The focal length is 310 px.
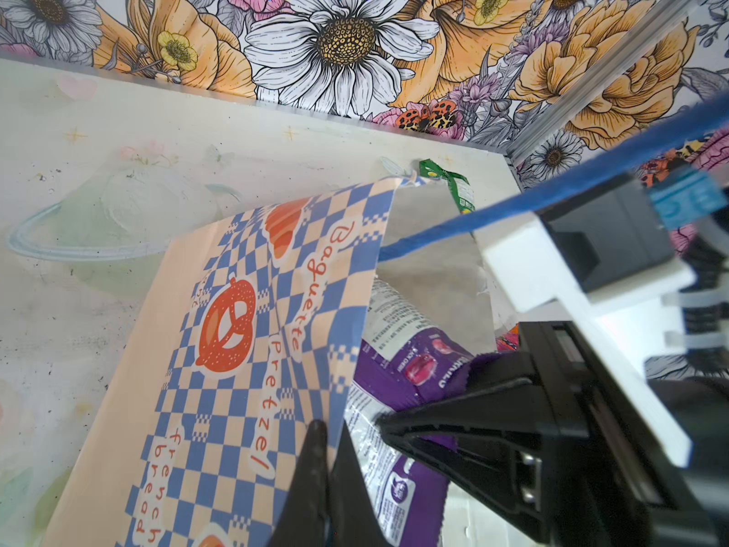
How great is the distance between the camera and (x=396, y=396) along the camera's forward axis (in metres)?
0.16

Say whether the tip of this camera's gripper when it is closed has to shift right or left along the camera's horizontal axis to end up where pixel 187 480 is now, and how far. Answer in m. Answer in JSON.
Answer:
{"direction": "left", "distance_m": 0.070}

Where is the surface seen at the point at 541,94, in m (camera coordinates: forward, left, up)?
(0.759, -0.406, 0.393)

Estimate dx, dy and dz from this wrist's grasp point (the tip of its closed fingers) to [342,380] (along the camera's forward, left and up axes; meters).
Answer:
(-0.006, -0.006, 0.019)

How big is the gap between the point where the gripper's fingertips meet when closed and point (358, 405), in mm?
74

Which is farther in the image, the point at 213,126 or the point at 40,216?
the point at 213,126

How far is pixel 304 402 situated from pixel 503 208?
0.09m

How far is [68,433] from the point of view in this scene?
0.27m

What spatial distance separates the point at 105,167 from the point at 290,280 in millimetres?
442

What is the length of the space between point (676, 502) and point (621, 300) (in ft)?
0.17

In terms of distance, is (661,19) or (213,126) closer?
(213,126)

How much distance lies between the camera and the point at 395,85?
2.098 feet

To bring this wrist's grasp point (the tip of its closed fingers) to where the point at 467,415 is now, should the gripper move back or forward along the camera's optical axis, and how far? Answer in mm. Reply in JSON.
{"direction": "forward", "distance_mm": 43}

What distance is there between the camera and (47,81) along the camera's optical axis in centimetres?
39.5

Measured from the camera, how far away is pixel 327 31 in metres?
0.51

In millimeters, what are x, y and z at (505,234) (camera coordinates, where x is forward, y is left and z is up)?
(102, -43, 12)

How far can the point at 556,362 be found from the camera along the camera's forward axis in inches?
5.72

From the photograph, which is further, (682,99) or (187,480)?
(682,99)

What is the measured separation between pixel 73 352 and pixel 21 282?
97mm

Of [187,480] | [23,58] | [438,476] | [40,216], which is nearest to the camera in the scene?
[187,480]

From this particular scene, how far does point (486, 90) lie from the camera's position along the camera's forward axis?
710 millimetres

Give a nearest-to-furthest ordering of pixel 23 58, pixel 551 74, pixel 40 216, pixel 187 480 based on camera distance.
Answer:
pixel 187 480
pixel 40 216
pixel 23 58
pixel 551 74

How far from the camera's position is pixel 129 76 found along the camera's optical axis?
1.546 ft

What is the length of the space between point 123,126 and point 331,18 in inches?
14.58

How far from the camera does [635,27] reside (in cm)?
66.0

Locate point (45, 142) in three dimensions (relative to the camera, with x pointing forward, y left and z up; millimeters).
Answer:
(362, 435, 166)

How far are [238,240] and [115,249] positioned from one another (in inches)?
11.21
